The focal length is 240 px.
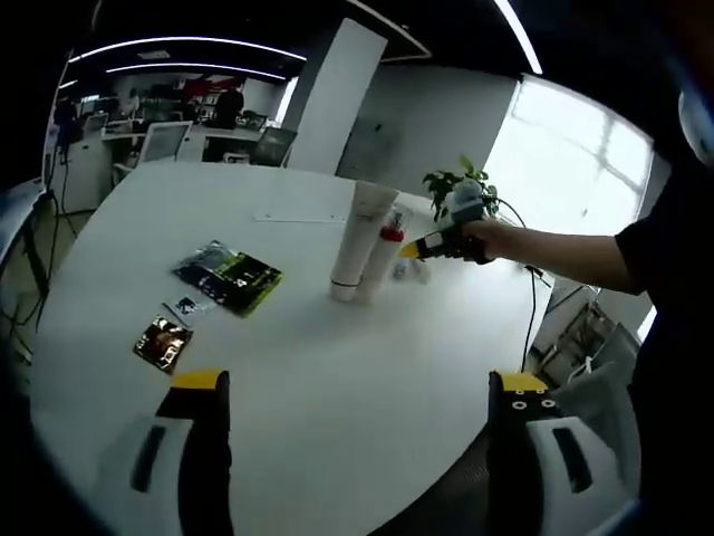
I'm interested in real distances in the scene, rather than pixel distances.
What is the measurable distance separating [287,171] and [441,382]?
1031 mm

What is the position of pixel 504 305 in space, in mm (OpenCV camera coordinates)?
(416, 107, 590)

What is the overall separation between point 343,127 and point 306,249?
287.9cm

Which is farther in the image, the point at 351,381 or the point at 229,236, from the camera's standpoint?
the point at 229,236

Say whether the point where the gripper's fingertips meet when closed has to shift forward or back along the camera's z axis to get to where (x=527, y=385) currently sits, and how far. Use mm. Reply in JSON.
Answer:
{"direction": "back", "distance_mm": 46}

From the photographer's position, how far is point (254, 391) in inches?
7.82

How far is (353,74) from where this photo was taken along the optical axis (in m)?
2.239

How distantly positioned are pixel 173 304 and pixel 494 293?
2.525 feet

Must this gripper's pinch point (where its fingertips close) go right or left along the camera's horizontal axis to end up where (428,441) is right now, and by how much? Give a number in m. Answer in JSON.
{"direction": "right", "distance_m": 0.079}

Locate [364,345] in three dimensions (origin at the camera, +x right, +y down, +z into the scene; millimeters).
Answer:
(4, 105, 308)

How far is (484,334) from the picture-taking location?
1.402 feet

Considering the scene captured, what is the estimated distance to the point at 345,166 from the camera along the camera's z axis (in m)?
3.760

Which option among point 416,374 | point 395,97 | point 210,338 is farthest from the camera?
point 395,97

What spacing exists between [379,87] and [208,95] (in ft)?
9.892

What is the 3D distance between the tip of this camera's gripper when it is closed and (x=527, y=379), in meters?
0.092

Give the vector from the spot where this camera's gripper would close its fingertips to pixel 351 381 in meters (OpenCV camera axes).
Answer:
(-0.009, 0.081, 0.129)

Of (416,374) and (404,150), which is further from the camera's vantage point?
(404,150)

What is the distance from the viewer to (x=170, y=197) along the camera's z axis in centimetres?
44.4

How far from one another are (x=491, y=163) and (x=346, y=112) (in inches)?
74.93

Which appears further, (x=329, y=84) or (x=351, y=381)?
(x=329, y=84)

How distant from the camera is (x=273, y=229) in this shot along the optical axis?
49.0 centimetres

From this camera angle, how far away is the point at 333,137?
272.4cm

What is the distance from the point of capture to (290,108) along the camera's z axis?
2523 millimetres

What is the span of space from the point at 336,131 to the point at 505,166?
2120 millimetres

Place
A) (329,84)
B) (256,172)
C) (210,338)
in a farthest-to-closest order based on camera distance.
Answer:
(329,84)
(256,172)
(210,338)

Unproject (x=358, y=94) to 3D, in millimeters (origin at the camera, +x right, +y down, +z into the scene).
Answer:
(-39, -2283, 2483)

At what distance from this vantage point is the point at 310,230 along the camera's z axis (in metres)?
0.545
